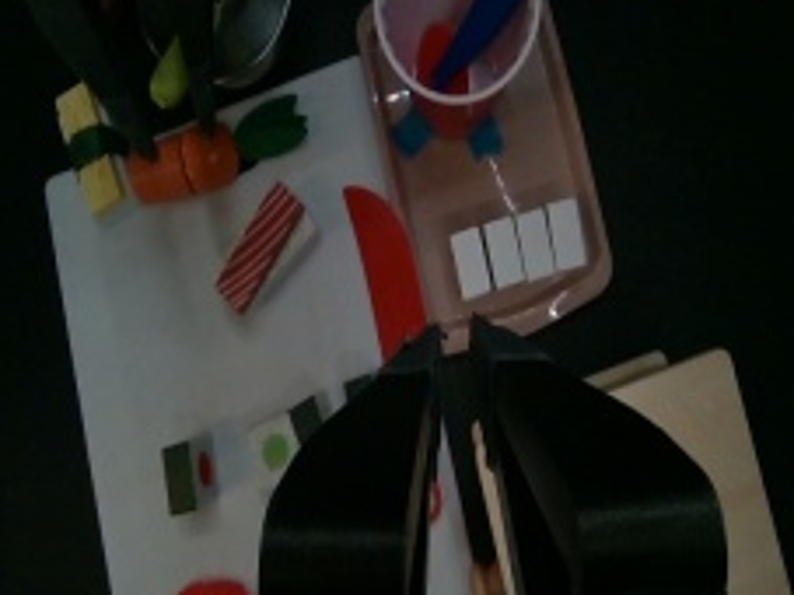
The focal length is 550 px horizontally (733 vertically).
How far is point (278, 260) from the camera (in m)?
0.41
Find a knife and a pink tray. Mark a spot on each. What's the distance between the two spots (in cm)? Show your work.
Knife: pixel (386, 246), depth: about 42.1 cm
Pink tray: pixel (442, 190), depth: about 42.6 cm
Gap across the image: about 5.4 cm
Depth gap = 42.6 - 42.1 = 0.5 cm
Straight-line distance = sqrt(gap across the image^2 + depth gap^2) = sqrt(5.4^2 + 0.5^2) = 5.4 cm
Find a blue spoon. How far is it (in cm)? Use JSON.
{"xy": [494, 12], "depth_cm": 34.3}
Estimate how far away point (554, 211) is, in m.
0.39
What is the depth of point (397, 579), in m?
0.07
